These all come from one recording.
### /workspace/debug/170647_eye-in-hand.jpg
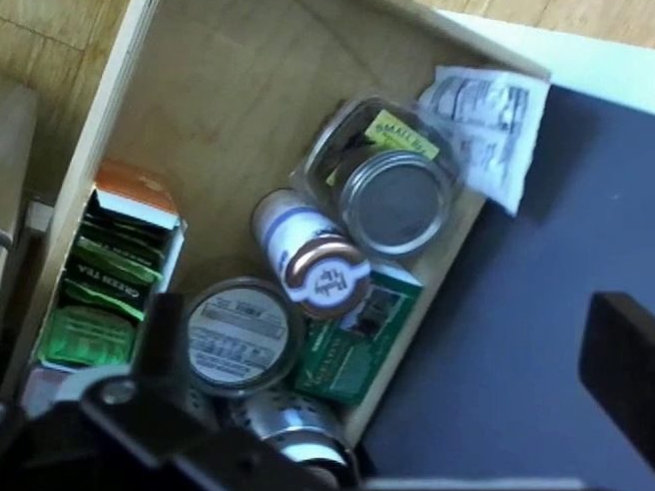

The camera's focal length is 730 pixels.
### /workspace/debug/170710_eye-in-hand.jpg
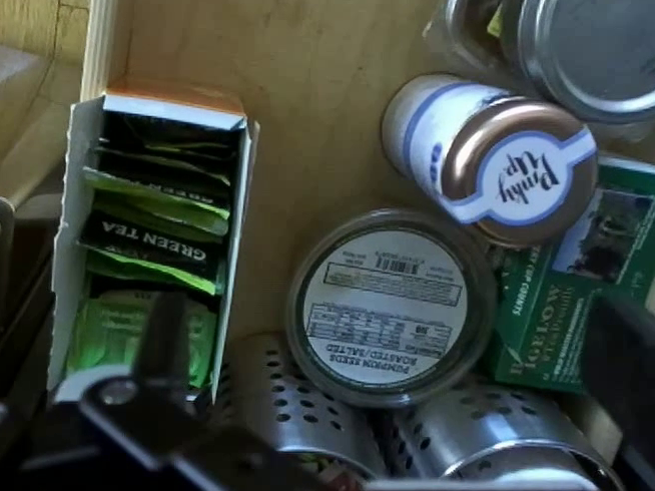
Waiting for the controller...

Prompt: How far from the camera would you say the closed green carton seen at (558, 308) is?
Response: ~403 mm.

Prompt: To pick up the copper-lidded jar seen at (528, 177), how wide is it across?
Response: ~60 mm.

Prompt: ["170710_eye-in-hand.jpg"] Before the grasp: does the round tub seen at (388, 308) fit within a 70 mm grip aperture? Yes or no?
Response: No.

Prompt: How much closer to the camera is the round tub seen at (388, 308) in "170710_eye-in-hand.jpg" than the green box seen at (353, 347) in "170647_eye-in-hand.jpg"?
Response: 248 mm.

